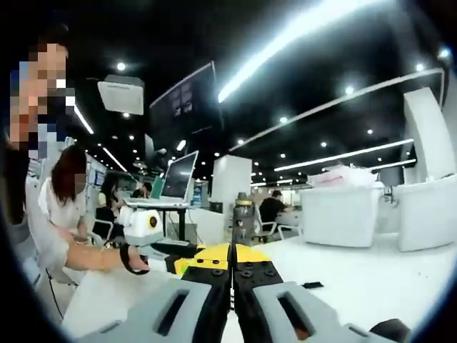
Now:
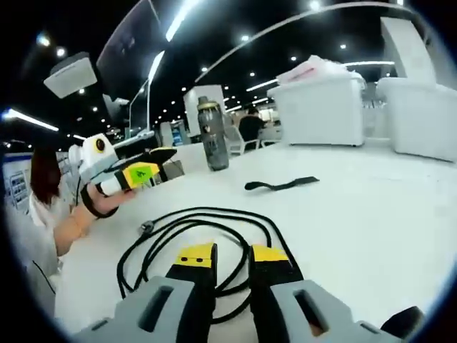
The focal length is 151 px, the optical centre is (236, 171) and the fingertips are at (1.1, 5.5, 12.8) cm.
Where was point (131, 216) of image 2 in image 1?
[157, 278]
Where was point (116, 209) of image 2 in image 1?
[147, 271]
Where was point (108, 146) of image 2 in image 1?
[159, 224]
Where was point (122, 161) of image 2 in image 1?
[167, 241]
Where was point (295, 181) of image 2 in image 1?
[303, 284]
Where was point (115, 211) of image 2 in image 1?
[145, 272]
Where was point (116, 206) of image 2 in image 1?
[147, 269]
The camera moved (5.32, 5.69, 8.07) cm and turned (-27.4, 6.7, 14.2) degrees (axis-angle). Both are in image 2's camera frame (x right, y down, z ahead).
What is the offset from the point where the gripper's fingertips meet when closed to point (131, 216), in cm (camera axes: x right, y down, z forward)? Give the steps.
Match in image 1: (157, 278)
Lens distortion: too large to triangulate
Estimated depth ≈ 25.1 cm
Right of the camera ≈ -21.9 cm
Down from the camera ≈ 9.3 cm
Offset = (right, down, depth) − fingertips = (-21.9, 9.3, 25.1) − (1.1, 5.5, 12.8) = (-23.0, 3.8, 12.3) cm
Between the fingers? no
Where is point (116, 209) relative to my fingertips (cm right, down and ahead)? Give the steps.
Match in image 1: (147, 271)
Lens distortion: too large to triangulate
Estimated depth ≈ 21.7 cm
Right of the camera ≈ -23.0 cm
Down from the camera ≈ 7.2 cm
Offset = (right, down, depth) − fingertips = (-23.0, 7.2, 21.7) − (1.1, 5.5, 12.8) = (-24.1, 1.7, 8.9) cm
Between the fingers? no
